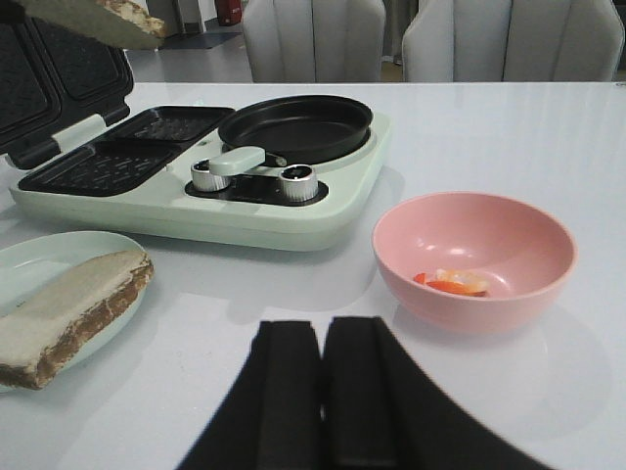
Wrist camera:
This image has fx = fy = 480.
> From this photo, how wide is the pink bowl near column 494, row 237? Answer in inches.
4.8 inches
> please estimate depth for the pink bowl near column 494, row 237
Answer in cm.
37.9 centimeters
